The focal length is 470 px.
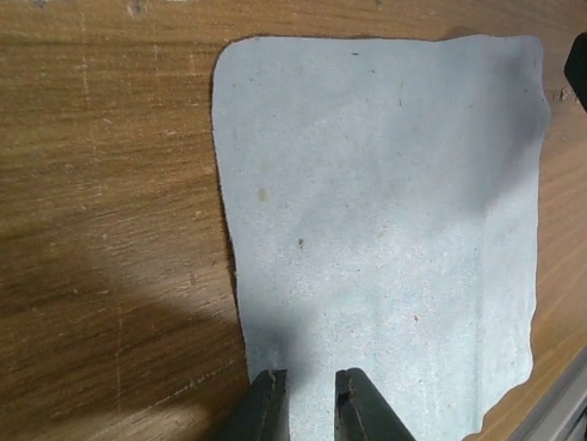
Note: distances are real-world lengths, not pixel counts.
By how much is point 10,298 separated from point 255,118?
0.048 meters

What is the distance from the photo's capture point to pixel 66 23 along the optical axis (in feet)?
0.207

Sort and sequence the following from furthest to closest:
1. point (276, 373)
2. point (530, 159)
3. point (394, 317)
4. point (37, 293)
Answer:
1. point (530, 159)
2. point (394, 317)
3. point (276, 373)
4. point (37, 293)

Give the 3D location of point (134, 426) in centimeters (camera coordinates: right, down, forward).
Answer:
(-2.6, 3.4, 7.7)

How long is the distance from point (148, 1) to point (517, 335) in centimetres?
17.7

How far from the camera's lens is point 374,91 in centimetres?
10.6

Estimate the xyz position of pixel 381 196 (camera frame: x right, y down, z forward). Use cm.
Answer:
(2.1, -0.6, 11.2)

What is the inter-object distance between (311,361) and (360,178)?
0.139 ft

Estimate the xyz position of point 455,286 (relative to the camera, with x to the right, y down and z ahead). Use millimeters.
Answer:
(50, 20, 143)

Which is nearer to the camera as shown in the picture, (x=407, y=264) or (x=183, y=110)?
(x=183, y=110)

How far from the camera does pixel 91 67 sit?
66mm

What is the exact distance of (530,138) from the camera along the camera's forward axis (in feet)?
0.549

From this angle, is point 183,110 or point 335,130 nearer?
point 183,110

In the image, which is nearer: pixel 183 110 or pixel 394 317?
pixel 183 110

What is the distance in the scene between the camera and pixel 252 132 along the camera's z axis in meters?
0.085

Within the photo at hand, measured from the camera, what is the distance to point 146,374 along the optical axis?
0.253ft

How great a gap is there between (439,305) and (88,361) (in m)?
0.100

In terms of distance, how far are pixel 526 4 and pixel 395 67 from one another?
0.076 meters

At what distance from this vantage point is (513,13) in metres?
0.147

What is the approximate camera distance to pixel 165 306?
3.07 inches

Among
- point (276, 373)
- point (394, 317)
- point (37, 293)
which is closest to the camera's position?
point (37, 293)

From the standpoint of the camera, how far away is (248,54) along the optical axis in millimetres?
83

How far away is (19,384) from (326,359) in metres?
0.062
